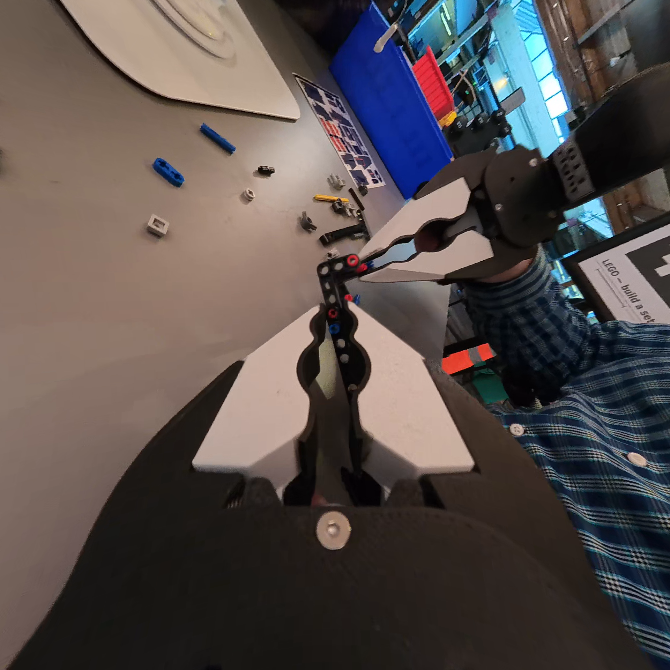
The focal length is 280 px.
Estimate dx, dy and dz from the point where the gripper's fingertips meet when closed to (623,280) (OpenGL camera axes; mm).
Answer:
(571, 93, -405)

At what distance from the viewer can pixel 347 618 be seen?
1.57 inches

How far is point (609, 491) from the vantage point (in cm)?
19.4

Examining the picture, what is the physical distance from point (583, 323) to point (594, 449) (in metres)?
0.178

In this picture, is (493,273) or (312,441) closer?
(312,441)

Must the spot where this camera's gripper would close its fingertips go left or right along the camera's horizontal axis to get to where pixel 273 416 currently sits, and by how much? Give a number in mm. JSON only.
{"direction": "left", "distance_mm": 17}

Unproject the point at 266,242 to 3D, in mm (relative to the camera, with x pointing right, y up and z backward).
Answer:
(-49, 67, -203)

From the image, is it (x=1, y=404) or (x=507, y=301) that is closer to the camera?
(x=1, y=404)

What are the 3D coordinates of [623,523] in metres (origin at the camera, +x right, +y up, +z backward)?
(0.189, -0.123, -0.184)

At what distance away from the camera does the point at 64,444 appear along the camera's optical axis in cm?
9.1

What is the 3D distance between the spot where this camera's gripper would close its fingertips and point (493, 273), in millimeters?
139

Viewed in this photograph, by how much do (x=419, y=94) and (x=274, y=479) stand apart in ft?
2.602

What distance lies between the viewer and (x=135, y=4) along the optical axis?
0.181m

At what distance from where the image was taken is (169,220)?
14.9cm

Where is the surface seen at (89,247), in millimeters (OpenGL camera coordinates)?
(-102, 36, -117)

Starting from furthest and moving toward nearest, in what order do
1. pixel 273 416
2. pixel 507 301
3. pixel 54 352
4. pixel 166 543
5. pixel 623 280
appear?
pixel 623 280 > pixel 507 301 > pixel 54 352 > pixel 273 416 > pixel 166 543

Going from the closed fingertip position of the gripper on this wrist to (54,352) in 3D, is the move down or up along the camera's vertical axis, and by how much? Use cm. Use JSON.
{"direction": "down", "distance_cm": 2.2}

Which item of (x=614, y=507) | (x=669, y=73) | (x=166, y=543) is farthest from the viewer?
(x=614, y=507)

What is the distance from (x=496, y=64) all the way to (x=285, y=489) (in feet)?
24.067

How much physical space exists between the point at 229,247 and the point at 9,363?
0.113 metres

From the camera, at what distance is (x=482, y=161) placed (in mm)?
210

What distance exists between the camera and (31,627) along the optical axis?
0.075m

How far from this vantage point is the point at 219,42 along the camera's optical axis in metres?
0.234

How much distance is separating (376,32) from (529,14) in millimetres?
6994

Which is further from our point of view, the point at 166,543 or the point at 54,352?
the point at 54,352

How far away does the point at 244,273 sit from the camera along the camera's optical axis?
0.176m

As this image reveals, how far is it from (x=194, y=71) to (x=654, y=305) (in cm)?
76.2
